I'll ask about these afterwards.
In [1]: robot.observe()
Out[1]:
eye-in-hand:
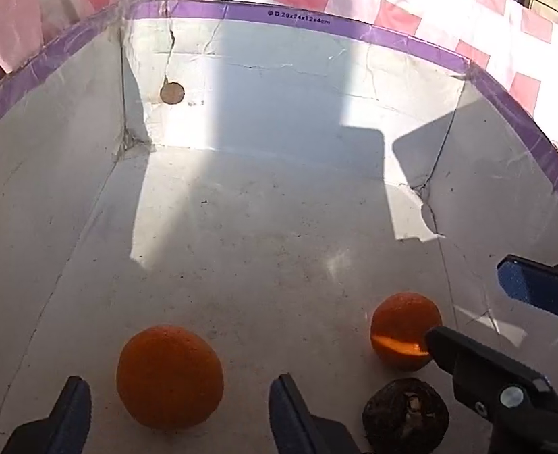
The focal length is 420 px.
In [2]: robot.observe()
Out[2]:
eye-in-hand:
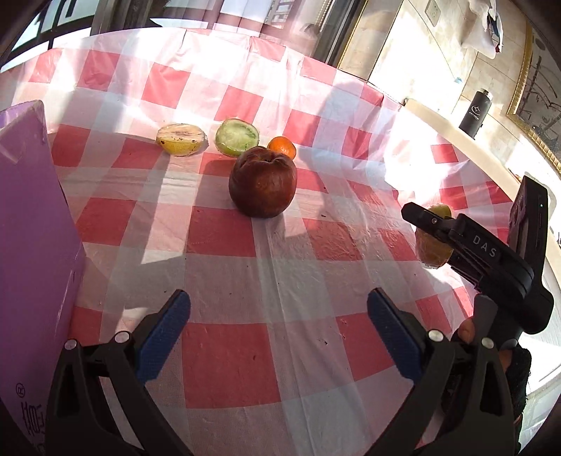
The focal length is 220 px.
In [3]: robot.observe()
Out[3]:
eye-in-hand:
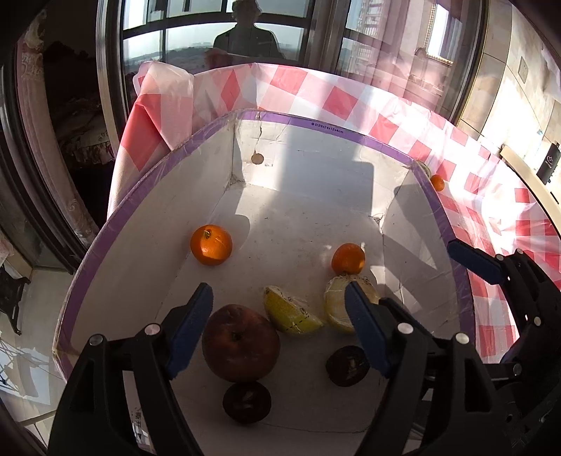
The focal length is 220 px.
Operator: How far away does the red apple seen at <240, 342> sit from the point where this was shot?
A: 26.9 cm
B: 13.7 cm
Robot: B
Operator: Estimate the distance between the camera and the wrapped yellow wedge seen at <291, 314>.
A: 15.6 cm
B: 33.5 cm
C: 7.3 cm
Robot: A
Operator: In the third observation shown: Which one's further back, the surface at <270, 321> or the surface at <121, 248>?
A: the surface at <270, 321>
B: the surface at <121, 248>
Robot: A
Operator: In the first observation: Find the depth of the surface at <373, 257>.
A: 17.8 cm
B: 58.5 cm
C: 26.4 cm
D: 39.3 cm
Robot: C
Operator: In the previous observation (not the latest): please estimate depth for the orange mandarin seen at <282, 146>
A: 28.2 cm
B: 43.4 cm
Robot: A
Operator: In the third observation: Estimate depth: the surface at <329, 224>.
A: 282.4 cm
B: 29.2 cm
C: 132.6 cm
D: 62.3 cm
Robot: B
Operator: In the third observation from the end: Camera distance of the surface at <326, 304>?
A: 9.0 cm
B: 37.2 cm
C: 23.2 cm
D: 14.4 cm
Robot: C
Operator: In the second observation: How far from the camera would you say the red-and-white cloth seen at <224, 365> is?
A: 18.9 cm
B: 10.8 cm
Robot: B
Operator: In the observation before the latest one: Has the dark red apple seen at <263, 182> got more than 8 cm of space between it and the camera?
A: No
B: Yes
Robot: B
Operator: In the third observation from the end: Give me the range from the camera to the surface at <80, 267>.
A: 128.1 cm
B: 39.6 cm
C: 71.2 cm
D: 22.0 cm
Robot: D
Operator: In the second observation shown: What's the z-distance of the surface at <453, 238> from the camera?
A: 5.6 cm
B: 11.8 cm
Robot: B
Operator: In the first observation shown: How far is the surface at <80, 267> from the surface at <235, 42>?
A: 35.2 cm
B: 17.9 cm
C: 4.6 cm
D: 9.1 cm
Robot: B
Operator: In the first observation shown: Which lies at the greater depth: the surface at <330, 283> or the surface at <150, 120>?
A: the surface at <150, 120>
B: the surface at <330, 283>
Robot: A
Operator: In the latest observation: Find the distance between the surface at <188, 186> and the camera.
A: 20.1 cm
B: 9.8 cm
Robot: A
